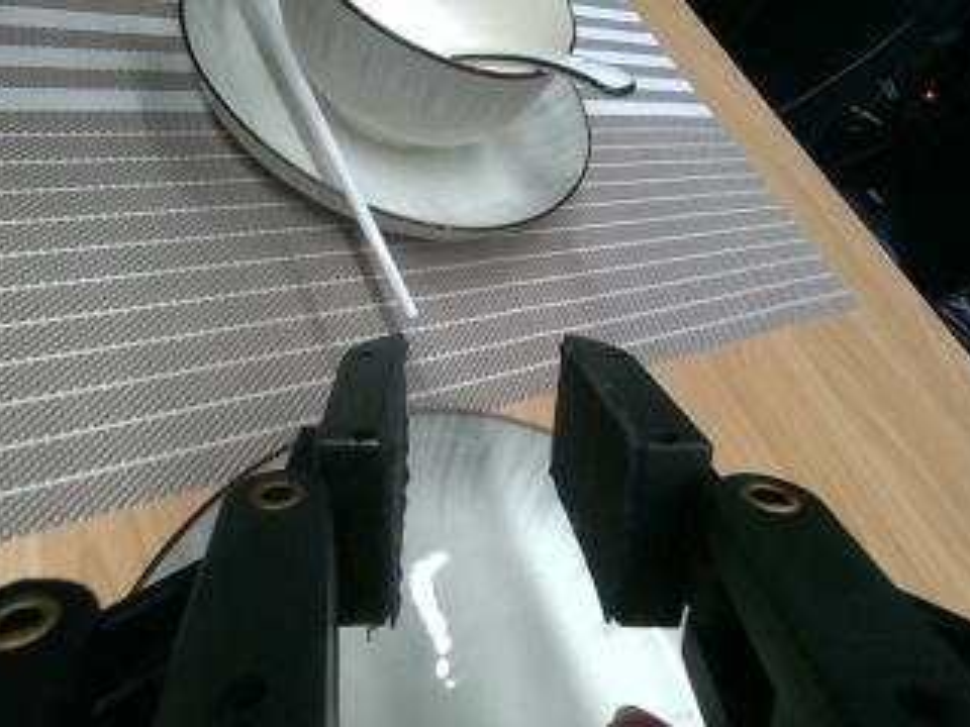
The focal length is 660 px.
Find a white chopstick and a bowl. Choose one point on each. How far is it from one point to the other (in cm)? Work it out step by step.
White chopstick: pixel (292, 71), depth ≈ 24.2 cm
Bowl: pixel (416, 98), depth ≈ 22.5 cm
Difference across the image ≈ 4.9 cm
Depth difference = 24.2 - 22.5 = 1.7 cm
Straight-line distance = sqrt(difference across the image^2 + depth difference^2) = sqrt(4.9^2 + 1.7^2) = 5.2 cm
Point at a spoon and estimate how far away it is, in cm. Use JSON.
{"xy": [604, 77], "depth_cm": 21.4}
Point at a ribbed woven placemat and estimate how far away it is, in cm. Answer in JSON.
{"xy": [98, 304], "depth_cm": 20.5}
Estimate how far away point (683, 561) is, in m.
0.074
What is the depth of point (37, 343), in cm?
19.2
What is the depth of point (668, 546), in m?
0.074
